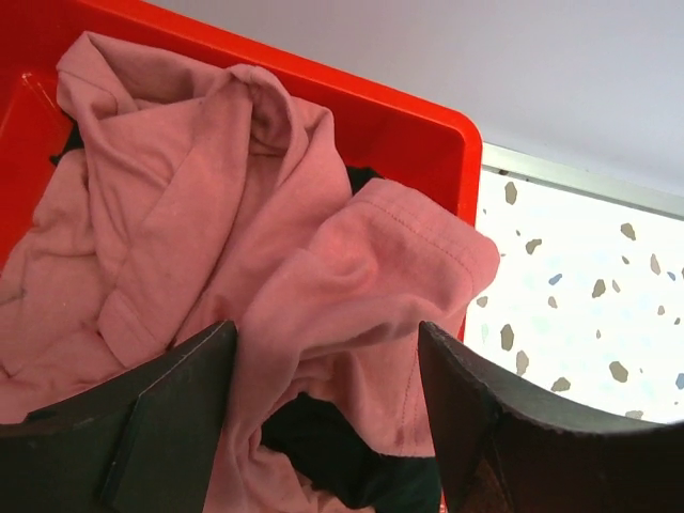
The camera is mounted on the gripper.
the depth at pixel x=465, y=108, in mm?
That's 311 mm.
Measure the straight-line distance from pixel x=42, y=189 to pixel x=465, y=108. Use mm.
About 284 mm, straight-line.
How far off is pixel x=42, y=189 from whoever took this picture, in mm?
239 mm.
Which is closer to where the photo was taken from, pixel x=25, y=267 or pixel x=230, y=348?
Pixel x=230, y=348.
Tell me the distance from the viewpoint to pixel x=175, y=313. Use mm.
Pixel x=175, y=313 sits about 212 mm away.
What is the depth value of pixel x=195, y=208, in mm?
About 211 mm.
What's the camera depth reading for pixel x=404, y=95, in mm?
236 mm from the camera.
